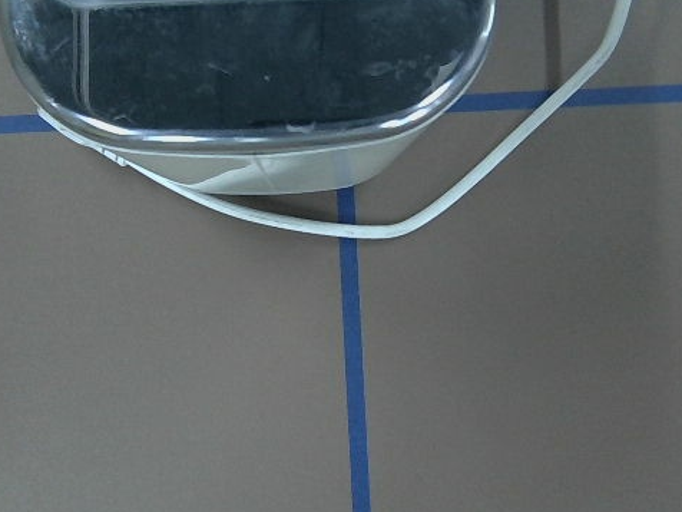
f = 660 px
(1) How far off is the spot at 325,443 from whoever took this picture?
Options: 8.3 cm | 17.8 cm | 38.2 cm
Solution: 38.2 cm
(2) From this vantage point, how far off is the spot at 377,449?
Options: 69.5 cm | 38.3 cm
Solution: 38.3 cm
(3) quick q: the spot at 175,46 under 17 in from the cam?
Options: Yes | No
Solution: Yes
